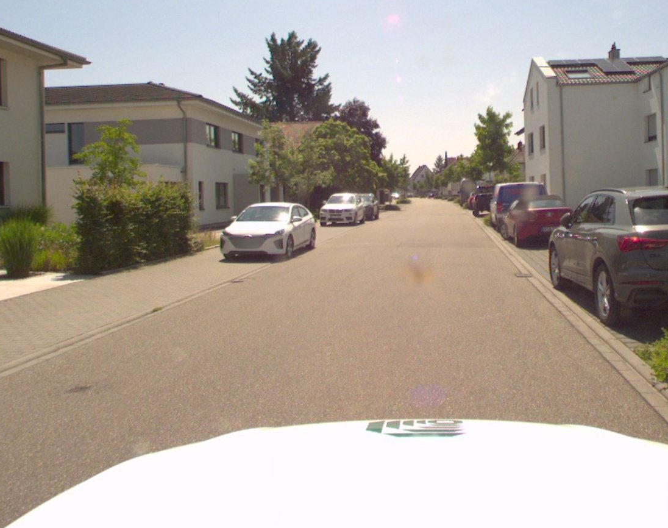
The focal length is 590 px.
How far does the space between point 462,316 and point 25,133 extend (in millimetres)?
15753

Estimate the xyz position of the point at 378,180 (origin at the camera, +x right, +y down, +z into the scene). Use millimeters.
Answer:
(4279, -7629, 53648)

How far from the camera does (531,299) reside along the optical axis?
8.58m

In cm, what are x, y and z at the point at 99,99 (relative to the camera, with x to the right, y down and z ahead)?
(-1133, -806, 3003)

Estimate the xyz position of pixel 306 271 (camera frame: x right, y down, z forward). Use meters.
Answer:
(-0.52, 0.12, 13.24)

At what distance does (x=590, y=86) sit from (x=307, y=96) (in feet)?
145

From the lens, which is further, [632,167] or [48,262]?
[632,167]

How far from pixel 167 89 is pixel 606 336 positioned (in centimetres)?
2984

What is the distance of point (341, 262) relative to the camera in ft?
47.6

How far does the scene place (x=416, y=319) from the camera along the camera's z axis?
7502mm

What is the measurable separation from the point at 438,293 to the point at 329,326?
2.64 meters

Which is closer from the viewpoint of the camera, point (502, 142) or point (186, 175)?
point (502, 142)

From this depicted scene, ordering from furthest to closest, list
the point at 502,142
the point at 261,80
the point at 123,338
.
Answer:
the point at 261,80 → the point at 502,142 → the point at 123,338

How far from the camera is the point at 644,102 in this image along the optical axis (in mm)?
29276

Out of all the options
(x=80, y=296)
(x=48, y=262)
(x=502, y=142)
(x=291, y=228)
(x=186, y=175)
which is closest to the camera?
(x=80, y=296)

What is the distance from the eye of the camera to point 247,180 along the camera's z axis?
3540cm

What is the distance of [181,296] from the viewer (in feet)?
34.8

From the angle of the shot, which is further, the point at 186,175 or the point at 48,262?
the point at 186,175

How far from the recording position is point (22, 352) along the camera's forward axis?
7105 millimetres

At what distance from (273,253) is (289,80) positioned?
56.1 m

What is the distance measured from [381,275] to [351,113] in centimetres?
5806

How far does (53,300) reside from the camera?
34.6ft

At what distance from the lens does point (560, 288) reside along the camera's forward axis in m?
9.23
